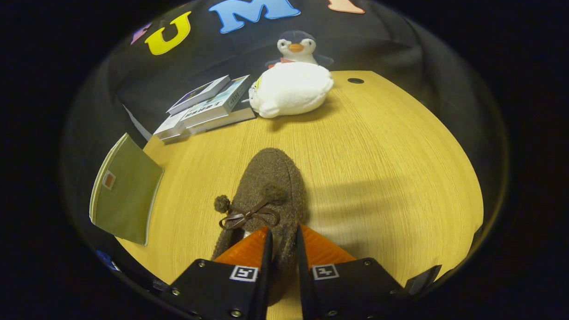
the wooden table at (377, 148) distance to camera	21.2 cm
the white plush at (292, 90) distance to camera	25.6 cm
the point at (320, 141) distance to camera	25.7 cm
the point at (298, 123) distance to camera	30.4 cm
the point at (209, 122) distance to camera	36.4 cm
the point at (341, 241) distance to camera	14.8 cm
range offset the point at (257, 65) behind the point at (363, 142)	32.6 cm
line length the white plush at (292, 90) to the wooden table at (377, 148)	18.8 cm
